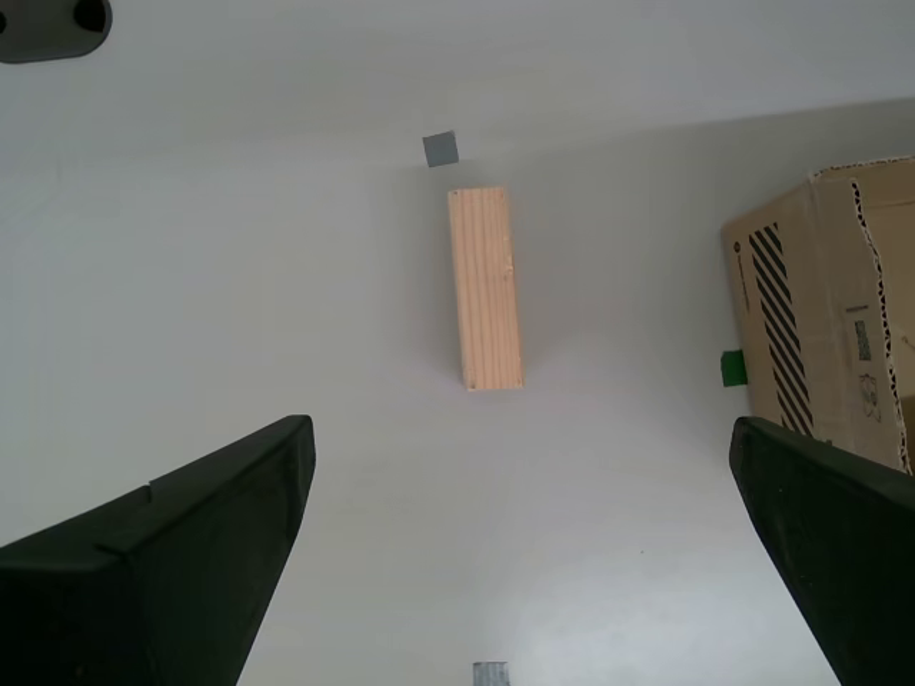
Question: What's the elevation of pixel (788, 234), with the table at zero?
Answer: Roughly 82 millimeters

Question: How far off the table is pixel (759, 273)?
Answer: Roughly 46 millimeters

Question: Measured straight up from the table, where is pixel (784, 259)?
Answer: Roughly 75 millimeters

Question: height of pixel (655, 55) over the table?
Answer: Roughly 0 millimeters

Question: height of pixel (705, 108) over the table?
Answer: Roughly 0 millimeters

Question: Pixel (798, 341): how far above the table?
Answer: Roughly 76 millimeters

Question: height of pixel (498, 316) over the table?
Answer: Roughly 62 millimeters

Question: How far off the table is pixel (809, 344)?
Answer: Roughly 87 millimeters

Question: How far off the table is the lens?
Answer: Roughly 403 millimeters

